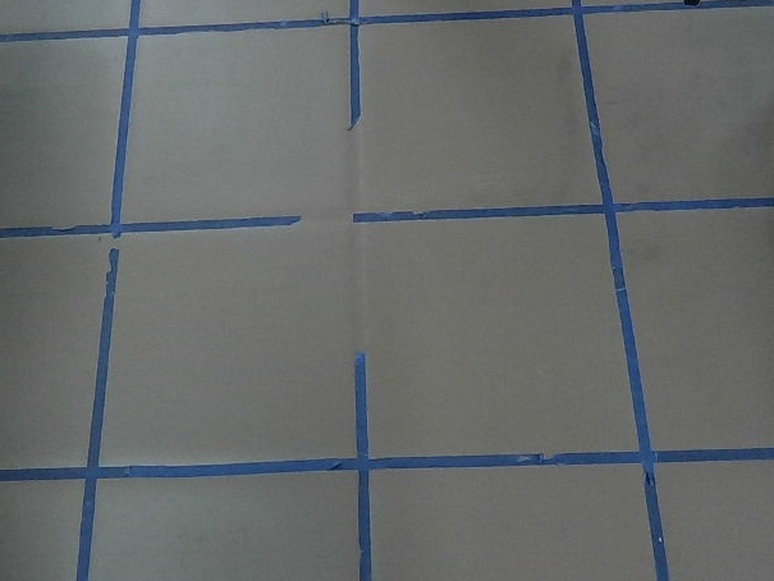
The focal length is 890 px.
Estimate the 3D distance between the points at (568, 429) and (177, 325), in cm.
37.1
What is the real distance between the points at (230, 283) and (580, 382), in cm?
33.8
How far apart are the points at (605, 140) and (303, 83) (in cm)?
31.8
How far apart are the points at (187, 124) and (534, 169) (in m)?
0.362
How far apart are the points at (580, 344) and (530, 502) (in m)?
0.151
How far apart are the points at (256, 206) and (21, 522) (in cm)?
36.0
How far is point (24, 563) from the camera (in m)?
0.768
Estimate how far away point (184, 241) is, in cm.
88.0
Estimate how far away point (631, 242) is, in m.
0.860
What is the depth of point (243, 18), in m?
0.992
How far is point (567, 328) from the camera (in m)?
0.828
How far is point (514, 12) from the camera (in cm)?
97.4
